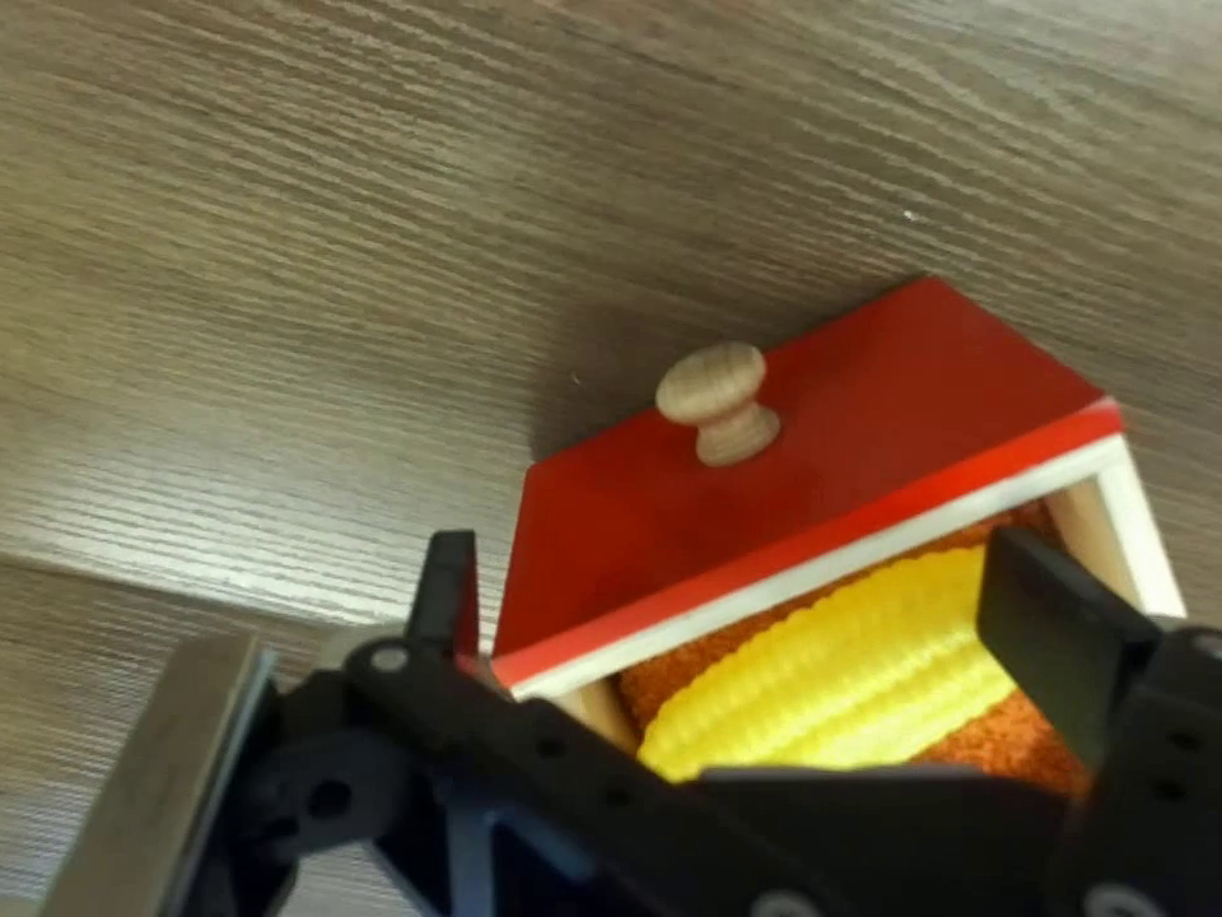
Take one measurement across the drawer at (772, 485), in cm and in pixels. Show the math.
True span: about 12.8 cm
Opposite edges: (518, 520), (1124, 437)
Apparent span = sqrt((1124 - 518)^2 + (520 - 437)^2) = 612 px
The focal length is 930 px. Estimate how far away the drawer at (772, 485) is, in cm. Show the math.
Distance = focal length * true span / apparent span = 930 * 12.8 / 612 = 19.5 cm
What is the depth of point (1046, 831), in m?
0.088
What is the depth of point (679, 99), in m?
0.214
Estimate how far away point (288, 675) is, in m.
0.298
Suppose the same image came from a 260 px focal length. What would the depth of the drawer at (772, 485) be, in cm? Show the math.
Distance = focal length * true span / apparent span = 260 * 12.8 / 612 = 5.4 cm
